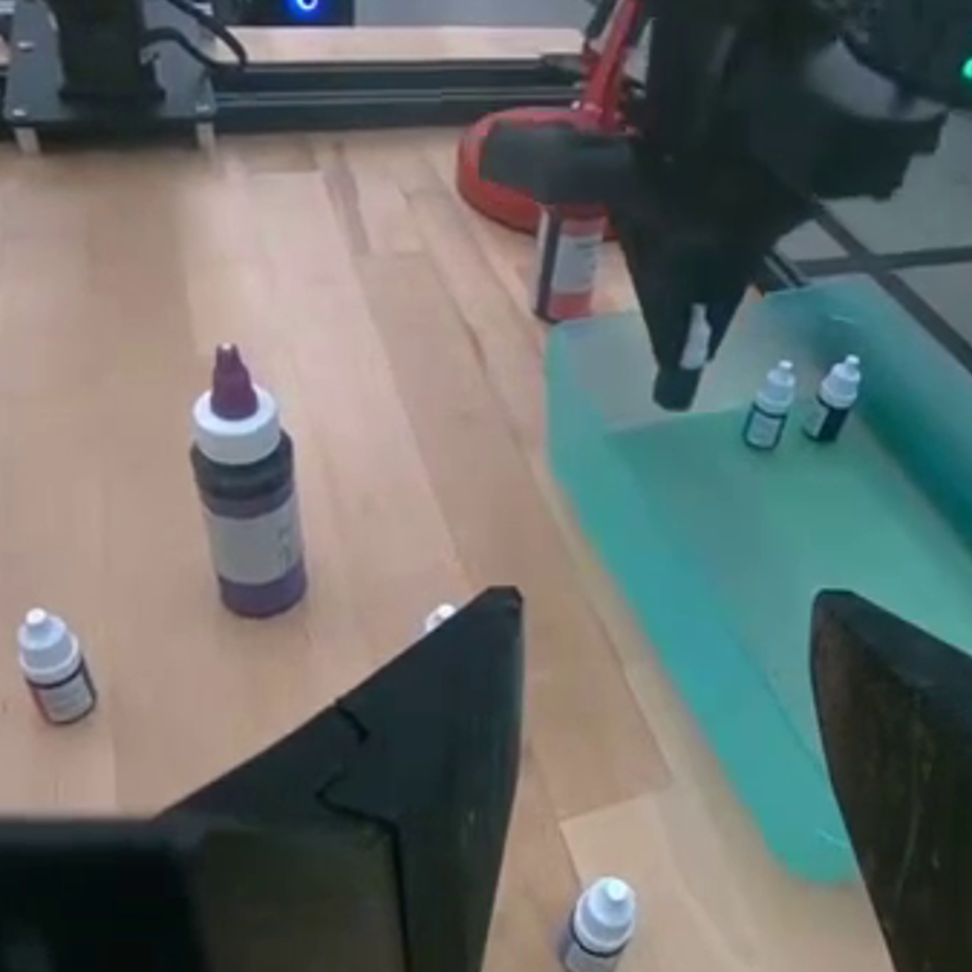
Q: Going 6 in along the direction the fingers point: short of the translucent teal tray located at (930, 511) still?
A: yep
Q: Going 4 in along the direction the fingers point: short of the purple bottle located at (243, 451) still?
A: yep
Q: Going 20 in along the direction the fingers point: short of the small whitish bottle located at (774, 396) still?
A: nope
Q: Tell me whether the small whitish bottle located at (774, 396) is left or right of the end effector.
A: right
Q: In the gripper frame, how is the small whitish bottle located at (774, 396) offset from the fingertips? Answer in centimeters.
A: right: 8.6 cm, down: 6.3 cm, forward: 35.2 cm
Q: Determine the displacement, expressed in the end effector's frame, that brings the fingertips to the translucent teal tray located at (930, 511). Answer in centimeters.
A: right: 16.5 cm, down: 11.8 cm, forward: 33.7 cm
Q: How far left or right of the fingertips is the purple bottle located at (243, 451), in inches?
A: left: 4.8 in
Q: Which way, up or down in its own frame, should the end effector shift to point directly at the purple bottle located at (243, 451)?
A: down
